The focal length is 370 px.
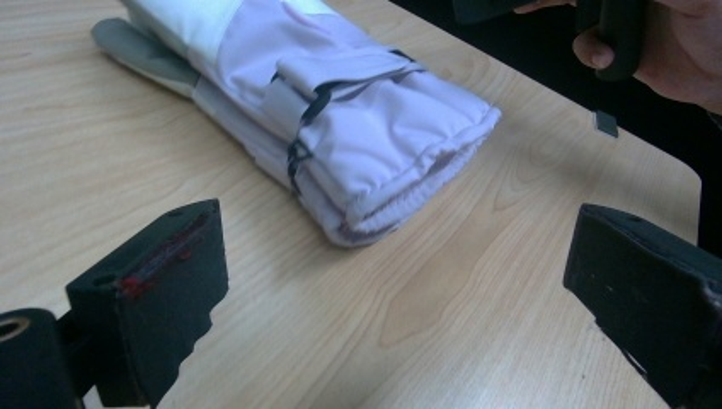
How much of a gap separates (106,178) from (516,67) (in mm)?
449

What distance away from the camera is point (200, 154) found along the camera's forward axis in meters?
0.214

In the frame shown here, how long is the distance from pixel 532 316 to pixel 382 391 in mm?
93

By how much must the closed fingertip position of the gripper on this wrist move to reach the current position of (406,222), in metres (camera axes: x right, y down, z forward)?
(0.017, 0.003, 0.103)

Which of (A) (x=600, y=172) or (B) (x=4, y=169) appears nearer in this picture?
(B) (x=4, y=169)

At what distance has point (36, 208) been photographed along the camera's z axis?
16.6cm

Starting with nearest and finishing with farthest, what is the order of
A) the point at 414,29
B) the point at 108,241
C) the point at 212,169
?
the point at 108,241 → the point at 212,169 → the point at 414,29

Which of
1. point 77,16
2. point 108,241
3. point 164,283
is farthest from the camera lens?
point 77,16

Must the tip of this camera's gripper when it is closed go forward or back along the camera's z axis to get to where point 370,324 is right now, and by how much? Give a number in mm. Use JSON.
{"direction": "forward", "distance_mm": 54}

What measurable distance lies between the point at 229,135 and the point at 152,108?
0.052m

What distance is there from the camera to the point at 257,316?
6.20 inches

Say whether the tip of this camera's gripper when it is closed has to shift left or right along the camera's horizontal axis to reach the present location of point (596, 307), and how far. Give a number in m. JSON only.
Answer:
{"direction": "right", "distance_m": 0.044}

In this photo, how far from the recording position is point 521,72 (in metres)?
0.455

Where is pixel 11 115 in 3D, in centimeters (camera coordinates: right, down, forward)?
(-19.0, -4.9, 19.9)

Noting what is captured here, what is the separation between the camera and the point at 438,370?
160mm

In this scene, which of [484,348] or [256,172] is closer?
[484,348]

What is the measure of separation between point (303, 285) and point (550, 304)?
5.30 inches

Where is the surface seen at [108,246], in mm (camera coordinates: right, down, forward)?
(-112, 18, 162)

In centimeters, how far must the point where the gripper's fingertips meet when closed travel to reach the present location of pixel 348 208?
3.8

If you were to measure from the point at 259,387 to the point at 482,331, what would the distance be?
0.106m

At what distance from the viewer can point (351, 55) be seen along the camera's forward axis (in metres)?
0.182

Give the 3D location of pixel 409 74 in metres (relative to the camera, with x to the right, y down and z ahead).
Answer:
(0.025, -0.067, 0.190)

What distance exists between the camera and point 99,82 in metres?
0.235

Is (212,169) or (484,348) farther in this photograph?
(212,169)

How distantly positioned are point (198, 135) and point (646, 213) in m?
0.329

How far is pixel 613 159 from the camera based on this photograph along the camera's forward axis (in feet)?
1.080

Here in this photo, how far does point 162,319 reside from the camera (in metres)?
0.065
